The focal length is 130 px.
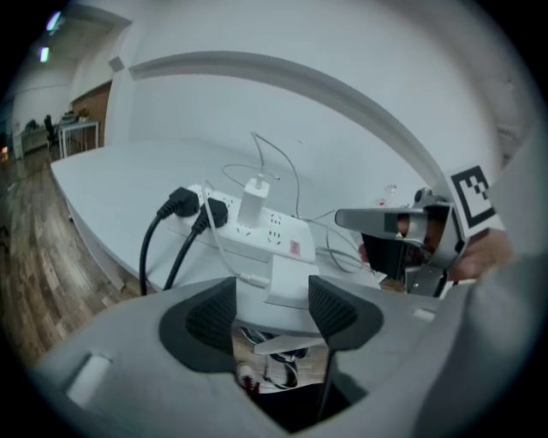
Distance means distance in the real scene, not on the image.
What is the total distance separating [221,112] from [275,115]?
46.7 cm

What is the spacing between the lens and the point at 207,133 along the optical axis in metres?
0.964

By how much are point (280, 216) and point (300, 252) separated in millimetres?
71

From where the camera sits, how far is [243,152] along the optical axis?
0.956 m

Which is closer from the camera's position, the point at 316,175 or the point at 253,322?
the point at 253,322

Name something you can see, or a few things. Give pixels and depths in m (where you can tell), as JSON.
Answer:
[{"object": "white table", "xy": [104, 189]}, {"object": "flat white block", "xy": [286, 277], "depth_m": 0.141}, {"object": "charger", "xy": [255, 198], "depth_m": 0.161}, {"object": "power strip", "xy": [276, 228], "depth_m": 0.196}]

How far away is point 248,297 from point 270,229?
0.097 metres

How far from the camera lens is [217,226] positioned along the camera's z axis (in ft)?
0.524

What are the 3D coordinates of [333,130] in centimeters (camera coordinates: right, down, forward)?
(46.2, -67.3, 83.5)

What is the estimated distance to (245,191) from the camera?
0.519ft

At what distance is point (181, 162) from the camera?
382mm

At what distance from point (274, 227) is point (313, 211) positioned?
26.8 centimetres

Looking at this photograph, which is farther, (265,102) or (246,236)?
(265,102)

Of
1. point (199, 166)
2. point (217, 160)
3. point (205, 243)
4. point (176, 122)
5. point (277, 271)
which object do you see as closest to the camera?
point (277, 271)

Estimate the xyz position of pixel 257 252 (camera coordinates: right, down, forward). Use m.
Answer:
(-0.022, 0.048, 0.168)

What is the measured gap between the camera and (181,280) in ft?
0.386

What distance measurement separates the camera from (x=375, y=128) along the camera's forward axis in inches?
29.67

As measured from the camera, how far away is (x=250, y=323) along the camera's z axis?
10.8cm
